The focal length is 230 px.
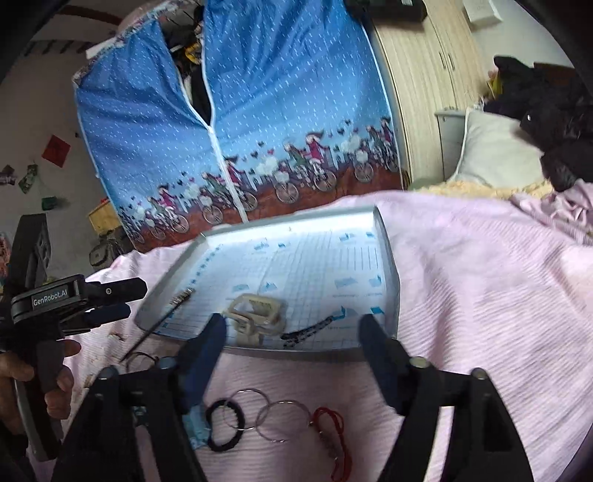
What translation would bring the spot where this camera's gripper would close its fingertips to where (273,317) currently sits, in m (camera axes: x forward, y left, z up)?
(0.091, 0.021, -0.023)

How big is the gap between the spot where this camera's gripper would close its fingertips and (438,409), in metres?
0.094

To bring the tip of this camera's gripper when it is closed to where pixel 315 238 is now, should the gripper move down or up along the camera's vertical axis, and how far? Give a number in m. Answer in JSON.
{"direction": "up", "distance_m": 0.068}

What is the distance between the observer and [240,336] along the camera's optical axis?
230mm

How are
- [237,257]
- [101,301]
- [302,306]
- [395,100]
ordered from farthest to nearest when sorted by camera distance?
[395,100], [237,257], [302,306], [101,301]

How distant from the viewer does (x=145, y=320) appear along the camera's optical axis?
291 millimetres

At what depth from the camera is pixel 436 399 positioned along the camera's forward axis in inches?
1.99

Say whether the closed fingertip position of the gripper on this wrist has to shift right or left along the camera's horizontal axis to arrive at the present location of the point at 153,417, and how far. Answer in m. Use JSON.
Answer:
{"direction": "left", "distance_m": 0.042}

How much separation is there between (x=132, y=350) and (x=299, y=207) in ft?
2.840

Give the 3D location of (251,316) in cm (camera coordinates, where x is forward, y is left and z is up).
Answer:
(22.0, 4.1, -5.8)

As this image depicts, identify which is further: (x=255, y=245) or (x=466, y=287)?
(x=255, y=245)

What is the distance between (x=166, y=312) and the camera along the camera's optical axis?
32.2 cm

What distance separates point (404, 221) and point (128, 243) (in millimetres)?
1454

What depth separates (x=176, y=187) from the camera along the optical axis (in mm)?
929

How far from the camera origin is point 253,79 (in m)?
0.717

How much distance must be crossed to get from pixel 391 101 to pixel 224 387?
1.151m

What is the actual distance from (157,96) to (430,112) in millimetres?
1265

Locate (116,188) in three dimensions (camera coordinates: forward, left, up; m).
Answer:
(0.921, 0.961, 0.375)

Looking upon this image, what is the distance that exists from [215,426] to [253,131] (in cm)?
93.3

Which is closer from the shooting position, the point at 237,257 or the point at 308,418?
the point at 308,418

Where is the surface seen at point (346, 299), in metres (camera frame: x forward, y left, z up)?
(0.247, -0.059, -0.046)

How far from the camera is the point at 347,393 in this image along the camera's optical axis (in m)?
0.162

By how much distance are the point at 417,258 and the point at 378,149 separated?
82.9cm

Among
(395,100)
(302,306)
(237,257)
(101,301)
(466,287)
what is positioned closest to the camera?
(101,301)

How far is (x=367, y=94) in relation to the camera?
73.8cm

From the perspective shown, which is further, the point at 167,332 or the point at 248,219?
the point at 248,219

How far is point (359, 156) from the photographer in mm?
881
